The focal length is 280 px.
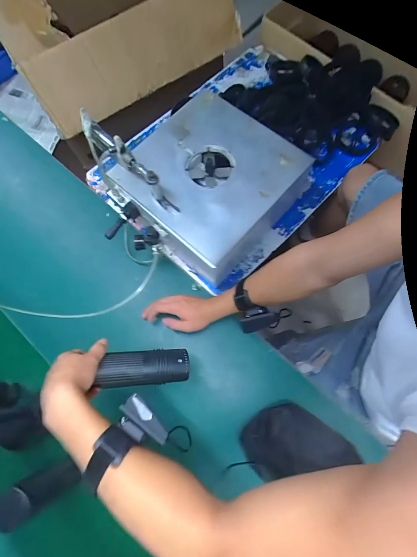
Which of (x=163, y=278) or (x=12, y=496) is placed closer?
(x=12, y=496)

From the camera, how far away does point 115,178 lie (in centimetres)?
56.6

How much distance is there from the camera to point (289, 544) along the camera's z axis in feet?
0.725

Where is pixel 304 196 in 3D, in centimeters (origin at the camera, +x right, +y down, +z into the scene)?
(24.9, -21.2, 72.4)

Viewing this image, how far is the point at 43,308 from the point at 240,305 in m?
0.532

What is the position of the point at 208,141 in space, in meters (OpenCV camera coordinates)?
(0.000, -0.284, 0.585)

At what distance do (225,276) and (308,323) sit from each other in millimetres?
834

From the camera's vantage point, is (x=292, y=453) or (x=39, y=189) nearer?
(x=292, y=453)

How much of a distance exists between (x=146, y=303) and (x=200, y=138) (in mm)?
374

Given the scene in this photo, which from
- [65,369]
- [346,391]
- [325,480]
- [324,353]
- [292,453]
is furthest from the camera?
[324,353]

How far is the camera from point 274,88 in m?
0.797

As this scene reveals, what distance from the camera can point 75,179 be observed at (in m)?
0.726

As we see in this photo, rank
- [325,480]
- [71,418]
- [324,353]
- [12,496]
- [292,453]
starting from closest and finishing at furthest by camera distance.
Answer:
[325,480] < [71,418] < [12,496] < [292,453] < [324,353]

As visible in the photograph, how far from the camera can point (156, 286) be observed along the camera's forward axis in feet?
2.151

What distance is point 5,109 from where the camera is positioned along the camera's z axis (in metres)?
1.357

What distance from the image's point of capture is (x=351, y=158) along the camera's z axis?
762mm

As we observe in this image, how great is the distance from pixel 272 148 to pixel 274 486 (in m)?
0.576

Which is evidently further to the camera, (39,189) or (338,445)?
(39,189)

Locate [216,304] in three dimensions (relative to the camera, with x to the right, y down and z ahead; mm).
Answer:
(16, 52, 566)

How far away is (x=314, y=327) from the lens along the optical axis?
4.379ft

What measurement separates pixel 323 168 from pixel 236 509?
0.762 meters

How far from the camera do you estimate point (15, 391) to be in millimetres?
545

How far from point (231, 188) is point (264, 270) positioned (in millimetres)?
178
